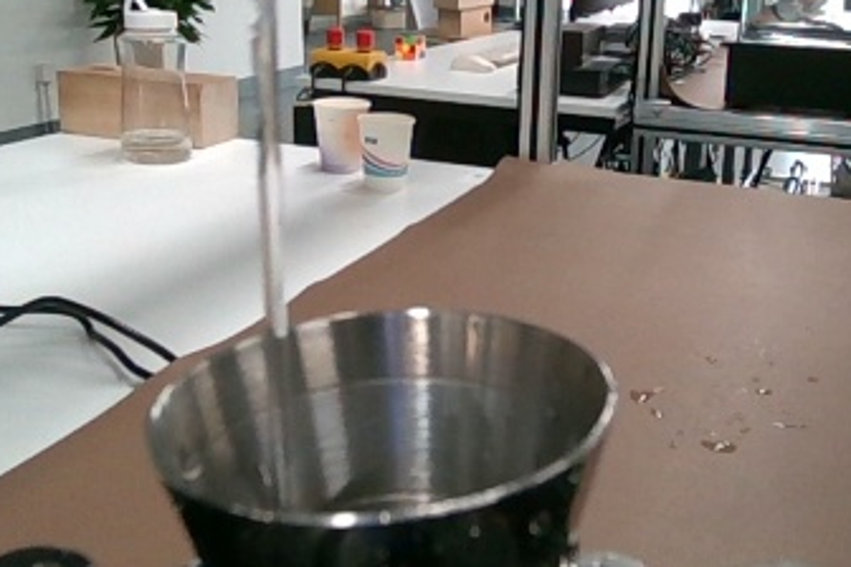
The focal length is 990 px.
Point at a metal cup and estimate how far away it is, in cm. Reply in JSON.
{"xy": [373, 469], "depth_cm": 11.8}
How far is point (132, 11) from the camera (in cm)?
125.5
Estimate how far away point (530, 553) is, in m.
0.093
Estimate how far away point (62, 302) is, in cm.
74.8
